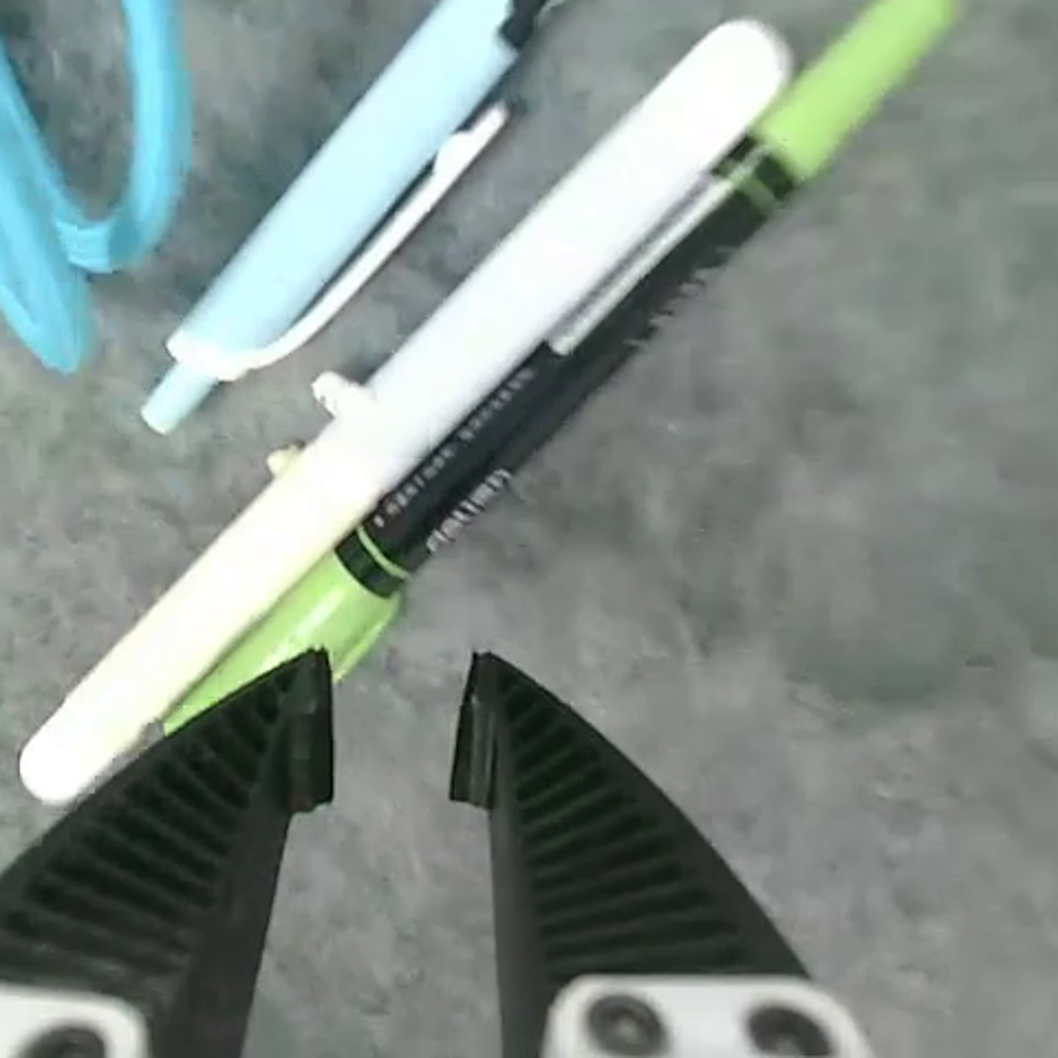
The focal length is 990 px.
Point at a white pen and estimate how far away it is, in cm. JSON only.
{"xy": [439, 386], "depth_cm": 12.8}
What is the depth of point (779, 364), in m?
0.14
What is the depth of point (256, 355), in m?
0.13
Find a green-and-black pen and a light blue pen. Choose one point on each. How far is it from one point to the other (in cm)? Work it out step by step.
Green-and-black pen: at (638, 274), depth ≈ 12.4 cm
Light blue pen: at (353, 210), depth ≈ 12.4 cm
Offset in the image plane ≈ 3.6 cm
Depth offset = 12.4 - 12.4 = 0.0 cm
Distance = √(offset in the image plane² + depth offset²) = √(3.6² + 0.0²) = 3.6 cm
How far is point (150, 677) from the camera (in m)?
0.14
